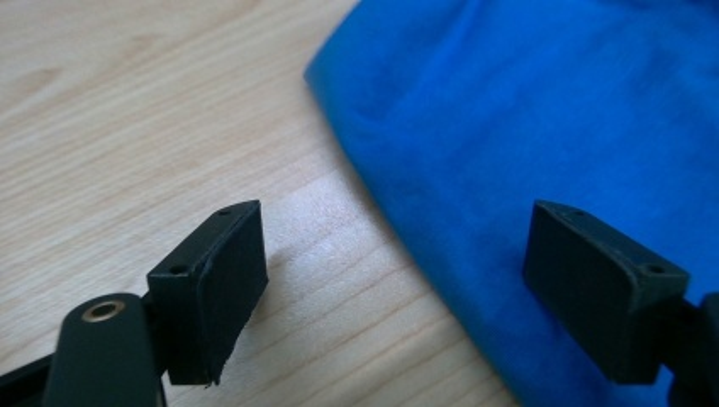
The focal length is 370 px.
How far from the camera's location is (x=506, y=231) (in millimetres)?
98

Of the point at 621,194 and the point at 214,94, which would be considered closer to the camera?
the point at 621,194

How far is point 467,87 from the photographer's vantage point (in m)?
0.131

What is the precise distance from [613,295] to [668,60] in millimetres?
124

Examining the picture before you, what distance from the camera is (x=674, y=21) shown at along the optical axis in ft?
0.494

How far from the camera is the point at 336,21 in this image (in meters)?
0.155

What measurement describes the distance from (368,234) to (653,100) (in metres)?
0.110

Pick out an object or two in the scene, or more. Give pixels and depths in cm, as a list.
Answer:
- blue cloth [550, 143]: 11.2 cm

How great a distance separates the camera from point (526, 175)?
0.345 feet

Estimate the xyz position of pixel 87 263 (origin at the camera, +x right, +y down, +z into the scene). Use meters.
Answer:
(-0.079, 0.017, 0.106)

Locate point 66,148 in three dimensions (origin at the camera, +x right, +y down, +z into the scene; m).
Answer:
(-0.099, -0.019, 0.123)

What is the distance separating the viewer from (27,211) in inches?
4.42

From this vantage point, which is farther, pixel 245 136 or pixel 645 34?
pixel 645 34

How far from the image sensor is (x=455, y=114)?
12.0cm

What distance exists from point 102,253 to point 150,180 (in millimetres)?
26

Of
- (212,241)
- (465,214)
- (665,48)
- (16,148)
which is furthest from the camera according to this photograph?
(665,48)

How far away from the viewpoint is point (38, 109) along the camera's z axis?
129mm

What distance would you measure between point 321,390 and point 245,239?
0.147 ft
